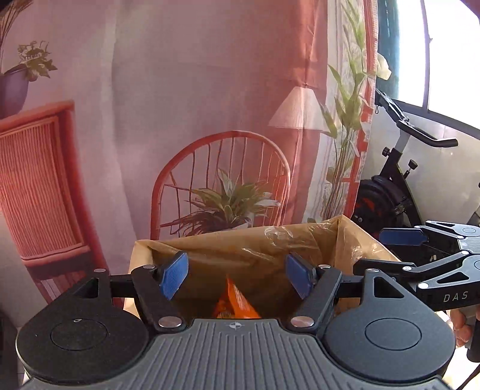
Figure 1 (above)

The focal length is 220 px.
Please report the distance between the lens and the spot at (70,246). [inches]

Estimated at 14.0 inches.

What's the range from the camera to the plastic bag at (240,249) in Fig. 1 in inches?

Roughly 11.4 inches.

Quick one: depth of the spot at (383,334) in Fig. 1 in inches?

The camera is 1.8 inches from the spot at (383,334) in Fig. 1.

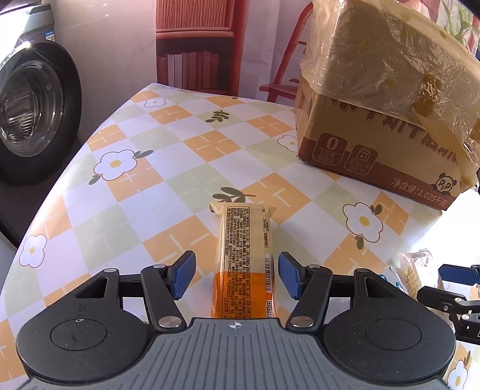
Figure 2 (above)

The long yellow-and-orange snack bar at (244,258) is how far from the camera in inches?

Roughly 5.6 inches from the viewpoint.

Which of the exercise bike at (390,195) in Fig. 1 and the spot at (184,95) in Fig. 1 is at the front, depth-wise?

Should be the spot at (184,95) in Fig. 1.

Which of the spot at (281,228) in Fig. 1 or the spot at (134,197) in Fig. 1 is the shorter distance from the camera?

Looks like the spot at (281,228) in Fig. 1.

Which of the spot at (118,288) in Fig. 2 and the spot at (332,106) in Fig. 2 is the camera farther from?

The spot at (332,106) in Fig. 2 is further.

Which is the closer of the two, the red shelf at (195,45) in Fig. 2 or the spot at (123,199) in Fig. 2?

Closer: the spot at (123,199) in Fig. 2

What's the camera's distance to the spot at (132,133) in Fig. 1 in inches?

It's roughly 14.3 inches from the lens.

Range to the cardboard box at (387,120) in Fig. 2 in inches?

7.7 inches or so.

